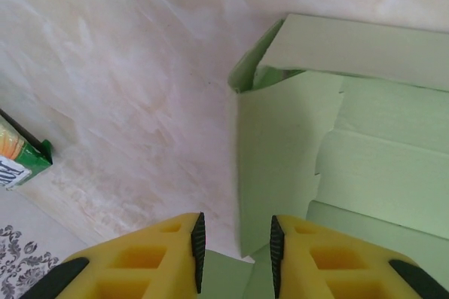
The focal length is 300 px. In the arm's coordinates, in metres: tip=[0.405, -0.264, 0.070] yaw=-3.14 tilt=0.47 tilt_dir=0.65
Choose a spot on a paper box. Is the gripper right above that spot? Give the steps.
Paper box: at (357, 116)
Where the gripper would land: (286, 120)
Error right in the image ≈ 0.027 m
Error up in the image ≈ 0.012 m
Image right, in the arm's axes = (cos(yaw), sin(yaw)) = (cos(-3.14), sin(-3.14)) = (-1.000, -0.002)
Image up, in the arm's axes = (-sin(yaw), cos(yaw)) = (0.002, -1.000)
Move = error right × image right + error up × image up = 0.027 × (-1.000, -0.002) + 0.012 × (0.002, -1.000) = (-0.027, -0.012) m
Target = tip + move = (0.405, -0.264) + (-0.027, -0.012) = (0.378, -0.276) m
Distance to move = √((-0.027)² + (-0.012)²) = 0.030 m
Lined up (within 0.02 m)? 0.030 ≥ 0.02, so no
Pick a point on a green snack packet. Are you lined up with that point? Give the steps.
Green snack packet: at (25, 156)
Where the gripper would land: (286, 120)
Error right in the image ≈ -0.197 m
Error up in the image ≈ -0.090 m
Image right, in the arm's axes = (cos(yaw), sin(yaw)) = (cos(-3.14), sin(-3.14)) = (-1.000, -0.002)
Image up, in the arm's axes = (-sin(yaw), cos(yaw)) = (0.002, -1.000)
Move = error right × image right + error up × image up = -0.197 × (-1.000, -0.002) + (-0.090) × (0.002, -1.000) = (0.197, 0.090) m
Target = tip + move = (0.405, -0.264) + (0.197, 0.090) = (0.602, -0.174) m
Distance to move = √(0.197² + 0.090²) = 0.217 m
Lined up (within 0.02 m)? 0.217 ≥ 0.02, so no
